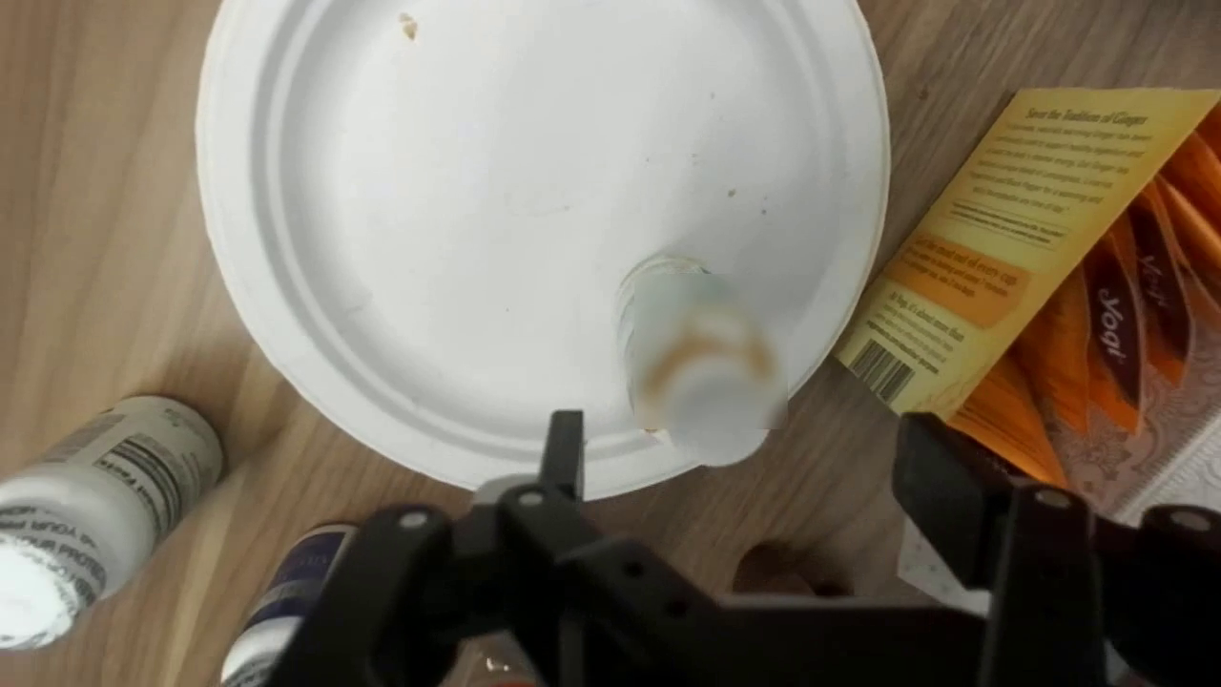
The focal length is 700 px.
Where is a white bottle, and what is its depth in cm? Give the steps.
Location: (95, 502)
Edge pixels: (41, 459), (134, 572)
Size in the image = √((134 − 41)² + (572 − 459)²) = 146 px
Physical size ≈ 4.3 cm
Distance from the camera = focal length × physical size / size in the image = 700 × 4.3 / 146 = 20.6 cm
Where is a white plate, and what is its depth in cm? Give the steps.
Location: (451, 173)
Edge pixels: (214, 249), (875, 249)
Size in the image = 875 − 214 = 661 px
Physical size ≈ 21.6 cm
Distance from the camera = focal length × physical size / size in the image = 700 × 21.6 / 661 = 22.9 cm
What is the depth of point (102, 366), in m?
0.255
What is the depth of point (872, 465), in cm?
29.5
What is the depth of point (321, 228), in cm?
23.3
